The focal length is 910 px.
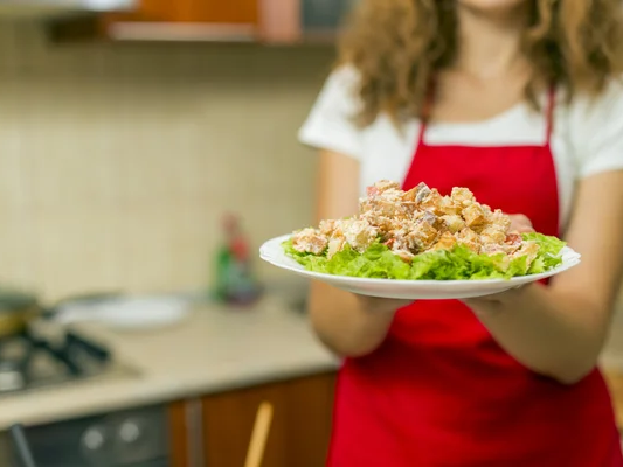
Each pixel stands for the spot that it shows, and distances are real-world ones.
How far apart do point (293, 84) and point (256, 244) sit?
45 centimetres

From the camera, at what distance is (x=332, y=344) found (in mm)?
1228

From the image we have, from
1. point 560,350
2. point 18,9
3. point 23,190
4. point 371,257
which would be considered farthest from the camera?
point 23,190

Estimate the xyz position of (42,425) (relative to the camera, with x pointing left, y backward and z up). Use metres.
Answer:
(0.48, -1.64, -0.35)

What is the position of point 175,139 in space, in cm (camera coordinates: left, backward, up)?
(35, -232, 24)

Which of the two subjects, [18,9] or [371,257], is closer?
[371,257]

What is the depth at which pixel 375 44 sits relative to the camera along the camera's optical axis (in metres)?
1.39

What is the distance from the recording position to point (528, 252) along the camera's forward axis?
0.81 m

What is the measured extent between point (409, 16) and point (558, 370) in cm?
55

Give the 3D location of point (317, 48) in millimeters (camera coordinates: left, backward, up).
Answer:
(-16, -2504, 510)

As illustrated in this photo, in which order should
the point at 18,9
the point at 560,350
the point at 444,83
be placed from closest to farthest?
the point at 560,350
the point at 444,83
the point at 18,9

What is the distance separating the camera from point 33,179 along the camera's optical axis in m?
2.15

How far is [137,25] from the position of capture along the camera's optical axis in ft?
6.27

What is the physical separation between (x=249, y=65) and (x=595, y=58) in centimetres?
129

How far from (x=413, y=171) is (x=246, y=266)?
1167 mm

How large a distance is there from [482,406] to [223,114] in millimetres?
1358

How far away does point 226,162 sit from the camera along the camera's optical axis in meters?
2.41

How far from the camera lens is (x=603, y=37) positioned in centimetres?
125

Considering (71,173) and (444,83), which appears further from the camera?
(71,173)

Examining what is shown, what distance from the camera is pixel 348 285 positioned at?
79 cm

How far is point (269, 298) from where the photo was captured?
2.43 meters

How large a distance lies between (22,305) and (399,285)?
4.09ft
